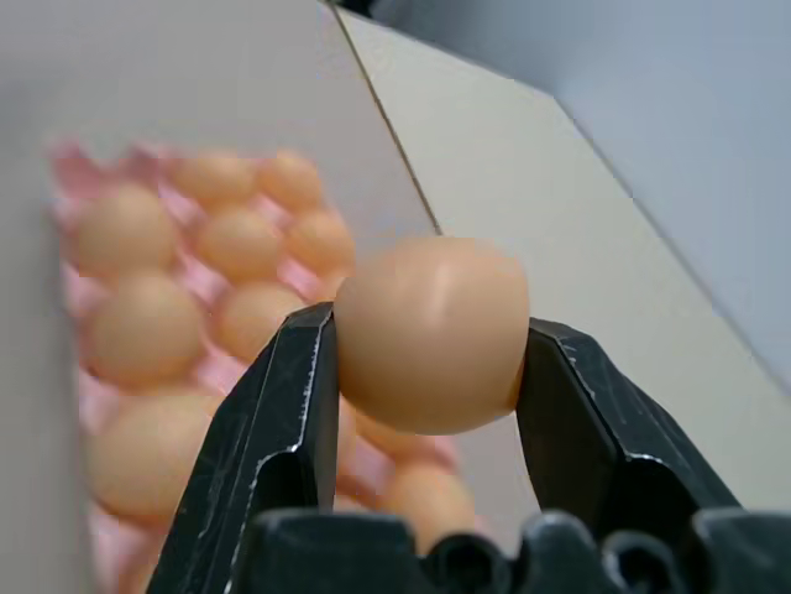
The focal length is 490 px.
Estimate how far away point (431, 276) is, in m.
0.087
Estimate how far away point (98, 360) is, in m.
0.166
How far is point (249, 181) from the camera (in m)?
0.253
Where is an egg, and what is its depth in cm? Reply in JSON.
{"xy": [433, 316], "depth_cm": 8.4}
